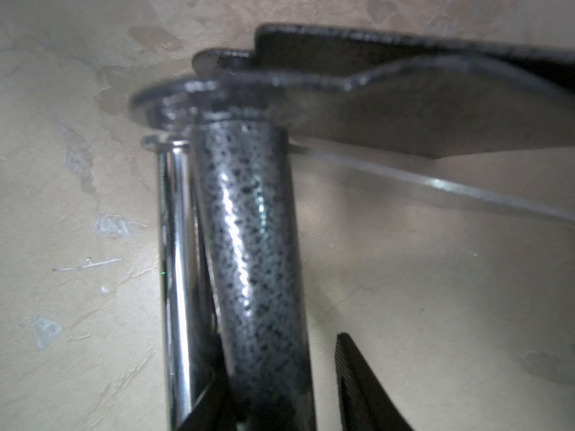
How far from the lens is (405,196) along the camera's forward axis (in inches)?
5.15

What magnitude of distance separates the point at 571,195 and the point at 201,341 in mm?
195

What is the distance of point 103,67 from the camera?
136 mm

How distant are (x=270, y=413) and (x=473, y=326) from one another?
128mm

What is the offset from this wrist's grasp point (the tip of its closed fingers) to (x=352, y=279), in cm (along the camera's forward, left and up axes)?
(3.9, -3.3, 1.7)

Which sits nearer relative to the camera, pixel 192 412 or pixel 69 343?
pixel 192 412

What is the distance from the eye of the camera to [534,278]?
0.129 meters

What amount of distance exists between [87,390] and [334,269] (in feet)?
0.518

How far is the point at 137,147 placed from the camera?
137mm

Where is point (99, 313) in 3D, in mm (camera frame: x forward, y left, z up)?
(143, 108, -52)

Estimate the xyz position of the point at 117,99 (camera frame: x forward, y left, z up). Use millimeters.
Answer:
(137, 94, 60)

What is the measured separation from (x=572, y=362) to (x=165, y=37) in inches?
11.04

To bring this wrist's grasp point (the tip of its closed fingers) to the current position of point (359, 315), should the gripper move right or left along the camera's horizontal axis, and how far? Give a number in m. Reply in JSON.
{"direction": "right", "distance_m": 0.037}

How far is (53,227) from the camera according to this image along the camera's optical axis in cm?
14.2

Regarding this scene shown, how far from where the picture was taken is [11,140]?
5.54 inches

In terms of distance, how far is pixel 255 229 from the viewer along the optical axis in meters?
0.061

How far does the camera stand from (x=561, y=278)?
12.8cm

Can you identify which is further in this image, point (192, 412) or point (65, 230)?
point (65, 230)

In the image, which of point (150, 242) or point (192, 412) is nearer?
point (192, 412)

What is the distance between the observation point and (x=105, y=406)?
0.146 meters

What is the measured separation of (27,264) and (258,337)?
16.3 centimetres

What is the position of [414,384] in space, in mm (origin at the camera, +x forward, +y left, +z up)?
(135, -72, -89)

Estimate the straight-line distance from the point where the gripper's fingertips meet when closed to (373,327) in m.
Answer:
0.060

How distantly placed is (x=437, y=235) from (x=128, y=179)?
17.4 centimetres

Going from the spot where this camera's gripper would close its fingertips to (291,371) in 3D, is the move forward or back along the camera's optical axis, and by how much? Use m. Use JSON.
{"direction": "back", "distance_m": 0.031}
